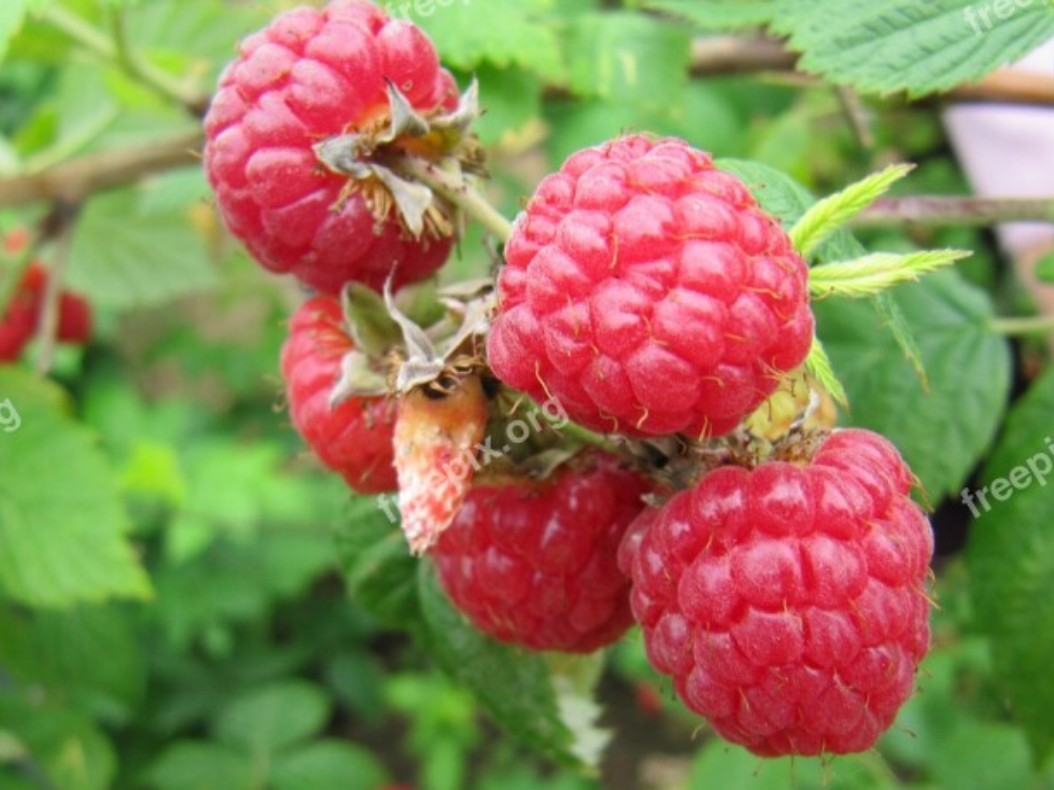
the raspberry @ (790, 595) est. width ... 2 centimetres.
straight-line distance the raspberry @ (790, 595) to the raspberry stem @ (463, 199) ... 3 centimetres.
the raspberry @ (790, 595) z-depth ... 10 centimetres.
